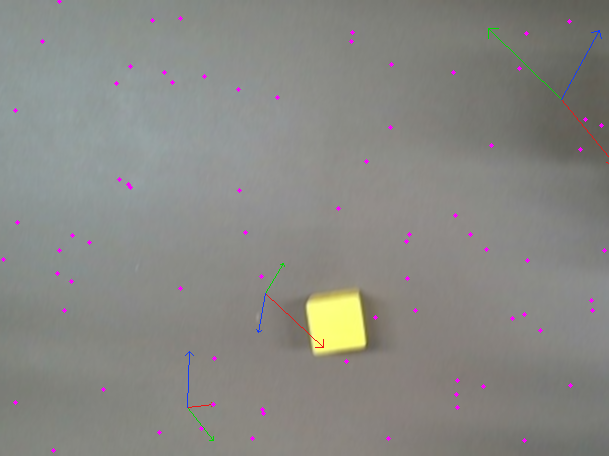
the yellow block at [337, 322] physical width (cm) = 5.3
